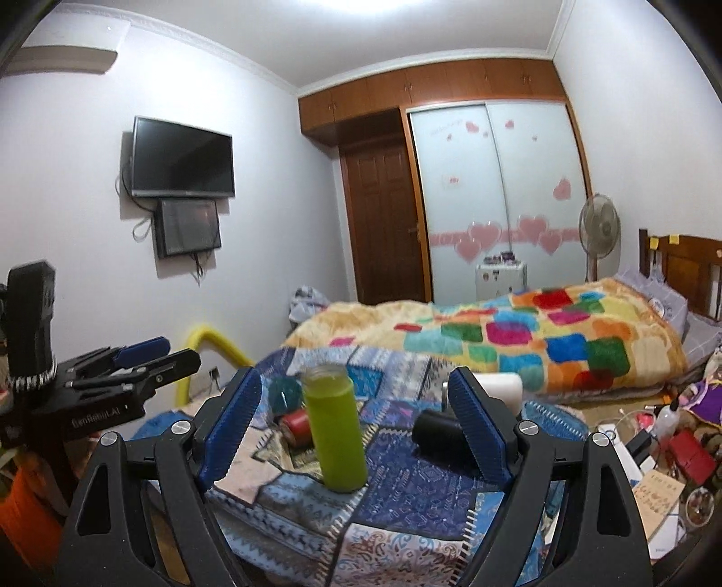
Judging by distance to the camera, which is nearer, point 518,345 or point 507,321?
point 518,345

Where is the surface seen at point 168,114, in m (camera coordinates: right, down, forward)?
(-1.029, -1.029, 1.033)

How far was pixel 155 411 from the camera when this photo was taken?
1041mm

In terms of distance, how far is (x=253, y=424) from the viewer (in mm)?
495

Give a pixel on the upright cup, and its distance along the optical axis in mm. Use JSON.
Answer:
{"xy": [336, 435], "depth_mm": 298}

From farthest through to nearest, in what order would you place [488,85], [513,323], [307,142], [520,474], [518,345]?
[307,142] > [488,85] > [513,323] > [518,345] > [520,474]

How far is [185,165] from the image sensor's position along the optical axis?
1.16m

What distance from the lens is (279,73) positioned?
5.891 ft

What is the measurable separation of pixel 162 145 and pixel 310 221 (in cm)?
159.7

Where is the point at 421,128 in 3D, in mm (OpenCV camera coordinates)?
(571, -1426, 1972)

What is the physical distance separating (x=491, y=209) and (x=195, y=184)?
2053mm

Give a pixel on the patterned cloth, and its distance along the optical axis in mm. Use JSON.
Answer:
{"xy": [405, 496], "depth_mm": 289}

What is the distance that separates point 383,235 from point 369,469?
107.59 inches

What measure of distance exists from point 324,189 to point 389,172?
2.322 ft

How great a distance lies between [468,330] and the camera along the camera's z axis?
2.857ft

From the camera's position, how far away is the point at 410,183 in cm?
264.9

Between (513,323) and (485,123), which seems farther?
(485,123)

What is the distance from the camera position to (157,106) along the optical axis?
0.95 m

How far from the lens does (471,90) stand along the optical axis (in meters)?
1.66
